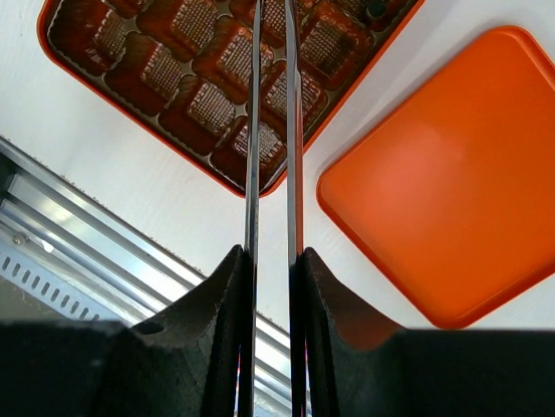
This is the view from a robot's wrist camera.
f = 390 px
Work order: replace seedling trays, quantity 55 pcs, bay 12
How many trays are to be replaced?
55 pcs
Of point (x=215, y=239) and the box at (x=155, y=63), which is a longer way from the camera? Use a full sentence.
From the camera's viewpoint, the farther of point (x=215, y=239) and the box at (x=155, y=63) is point (x=215, y=239).
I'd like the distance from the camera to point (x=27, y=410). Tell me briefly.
In camera coordinates, point (x=27, y=410) has a depth of 3.0 centimeters.
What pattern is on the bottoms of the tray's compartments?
A fine grid
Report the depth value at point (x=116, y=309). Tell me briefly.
Judging by eye, point (x=116, y=309) is 38.5 centimeters from the camera.
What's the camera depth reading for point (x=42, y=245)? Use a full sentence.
The distance between the camera and point (x=42, y=245) comes out to 36.9 centimeters.
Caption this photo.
Metal prongs over a compartment tray
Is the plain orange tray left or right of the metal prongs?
Right
